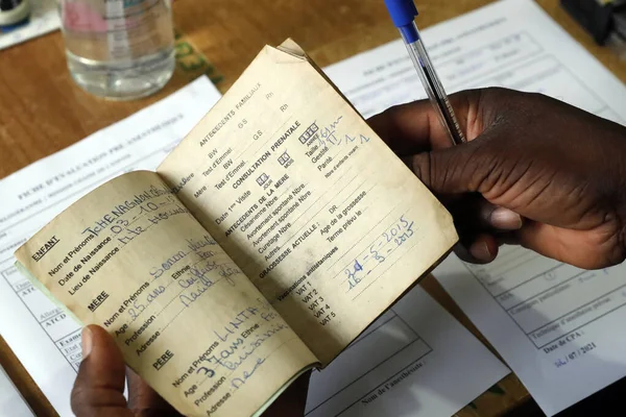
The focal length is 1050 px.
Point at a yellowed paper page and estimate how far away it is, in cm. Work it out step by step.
Position in the image: (308, 199)
Edges: (226, 96), (389, 302)
Span in the image = sqrt((389 - 226)^2 + (302 - 96)^2) = 263 px
True span: about 13.5 cm
Depth = focal length * true span / span in the image = 1050 * 13.5 / 263 = 53.9 cm
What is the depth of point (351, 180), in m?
0.537
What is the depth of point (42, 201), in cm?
69.4
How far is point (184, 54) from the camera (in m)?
0.784
